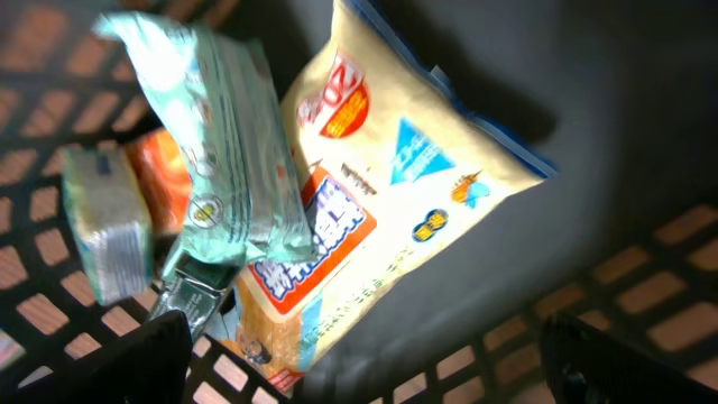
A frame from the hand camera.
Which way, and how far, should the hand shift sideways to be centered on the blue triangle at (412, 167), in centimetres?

2.4 centimetres right, roughly.

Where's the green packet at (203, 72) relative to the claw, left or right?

Left, that's it.

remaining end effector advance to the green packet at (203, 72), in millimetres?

About 77 millimetres, forward only.

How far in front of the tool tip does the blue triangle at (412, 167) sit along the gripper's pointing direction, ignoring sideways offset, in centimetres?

The blue triangle at (412, 167) is 8.9 centimetres ahead.

